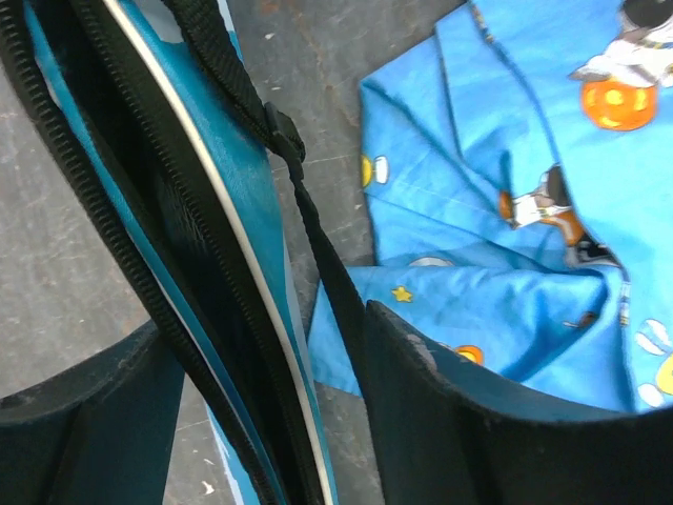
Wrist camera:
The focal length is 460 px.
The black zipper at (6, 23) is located 0.104 m from the end effector's fingertips.
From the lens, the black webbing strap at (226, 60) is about 0.110 m away.
